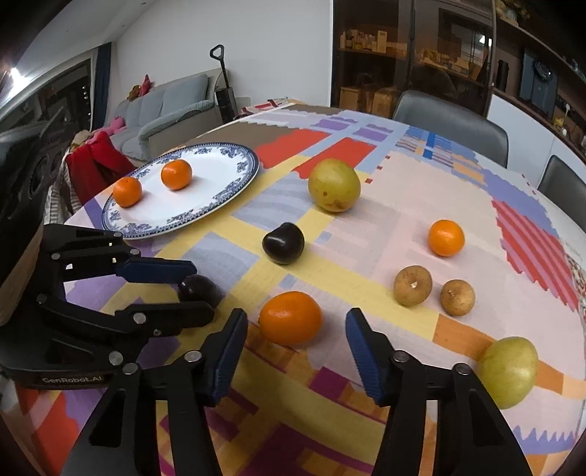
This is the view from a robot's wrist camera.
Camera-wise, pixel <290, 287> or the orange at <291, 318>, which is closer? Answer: I'd say the orange at <291, 318>.
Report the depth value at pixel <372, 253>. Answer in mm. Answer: Depth: 174 mm.
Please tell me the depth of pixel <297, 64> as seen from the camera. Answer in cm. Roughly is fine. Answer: Looks like 122 cm.
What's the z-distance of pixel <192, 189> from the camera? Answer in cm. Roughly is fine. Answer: That's 24 cm.
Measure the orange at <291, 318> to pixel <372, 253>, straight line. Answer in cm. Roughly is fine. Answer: 10 cm
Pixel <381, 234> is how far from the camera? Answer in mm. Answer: The depth is 189 mm.
